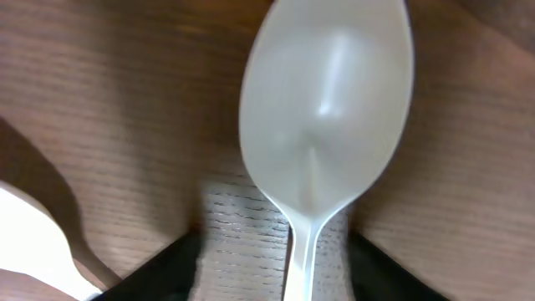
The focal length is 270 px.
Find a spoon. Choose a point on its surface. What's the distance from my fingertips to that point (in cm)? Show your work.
Where the fingertips would meet: pixel (267, 247), depth ≈ 9.5 cm
Spoon: pixel (328, 86), depth ≈ 6.2 cm
Forward = object depth - fingertip depth = 6.2 - 9.5 = -3.3 cm
Right of the fingertips ≈ 1.4 cm
Down from the fingertips ≈ -4.9 cm
Distance = sqrt(forward^2 + right^2 + down^2) = sqrt((-3.3)^2 + 1.4^2 + (-4.9)^2) = 6.1 cm
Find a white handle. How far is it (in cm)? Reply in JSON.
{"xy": [303, 259], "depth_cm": 9.2}
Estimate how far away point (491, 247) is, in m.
0.097
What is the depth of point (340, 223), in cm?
9.1
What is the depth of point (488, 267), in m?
0.102
